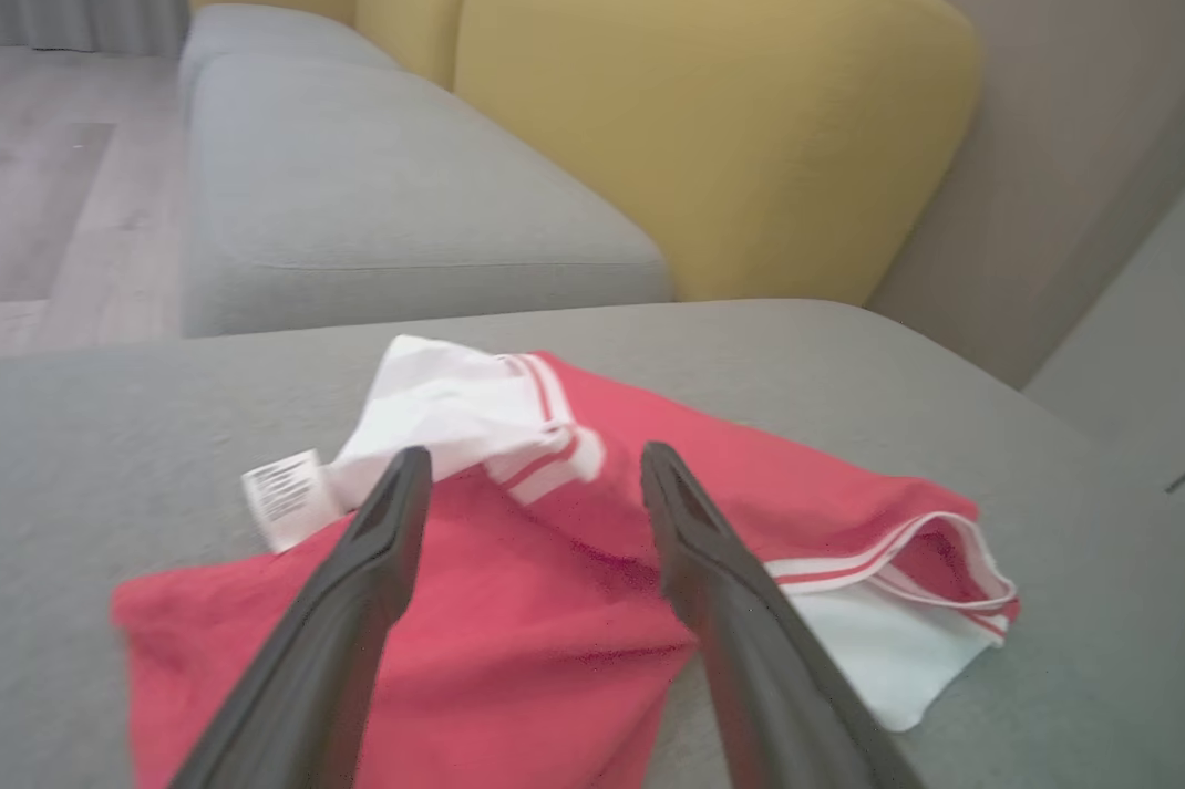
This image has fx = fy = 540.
I need the width of the white care label. Measure in cm. Digits only.
2.8
Tell me the distance between the camera and the yellow backrest at (756, 112). Measure in cm. Digits only.
62.7
